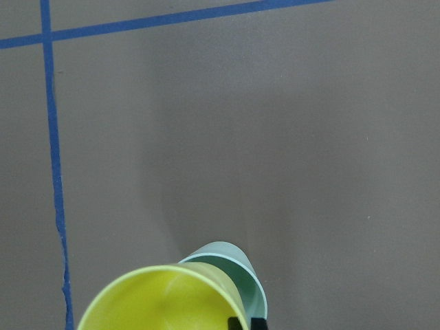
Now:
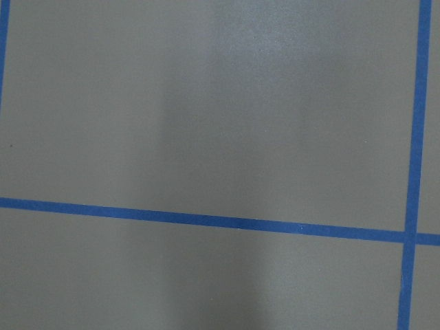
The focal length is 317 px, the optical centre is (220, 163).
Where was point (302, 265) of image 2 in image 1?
[361, 28]
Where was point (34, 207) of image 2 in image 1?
[94, 33]
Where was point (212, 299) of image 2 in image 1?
[281, 79]
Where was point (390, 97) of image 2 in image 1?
out of view
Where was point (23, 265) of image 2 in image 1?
[92, 91]
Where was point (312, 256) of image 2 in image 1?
[368, 17]
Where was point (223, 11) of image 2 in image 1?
out of view
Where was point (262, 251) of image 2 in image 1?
[321, 24]
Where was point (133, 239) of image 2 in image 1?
[195, 41]
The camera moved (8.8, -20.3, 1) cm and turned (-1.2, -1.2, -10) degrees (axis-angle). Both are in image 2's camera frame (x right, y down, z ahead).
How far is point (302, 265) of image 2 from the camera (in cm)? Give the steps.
In image 1: (361, 28)
Lens distortion: small
Without the rotation = (361, 28) rotated by (1.2, 1.2, 10) degrees = (393, 46)
Parallax in y = 46 - 265 = -219 px
Pixels from centre = 46 - 163 = -117 px
Depth = (focal length · move down - pixels from centre · move ahead) / parallax = (317 · (-20.3) - (-117) · 1) / (-219) = (-6435.1 - (-117)) / (-219) = -6318.1 / (-219) = 28.8 cm
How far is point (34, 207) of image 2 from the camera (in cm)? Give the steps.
In image 1: (94, 33)
Lens distortion: small
Without the rotation = (94, 33) rotated by (1.2, 1.2, 10) degrees = (125, 7)
Parallax in y = 7 - 207 = -200 px
Pixels from centre = 7 - 163 = -156 px
Depth = (focal length · move down - pixels from centre · move ahead) / parallax = (317 · (-20.3) - (-156) · 1) / (-200) = (-6435.1 - (-156)) / (-200) = -6279.1 / (-200) = 31.4 cm
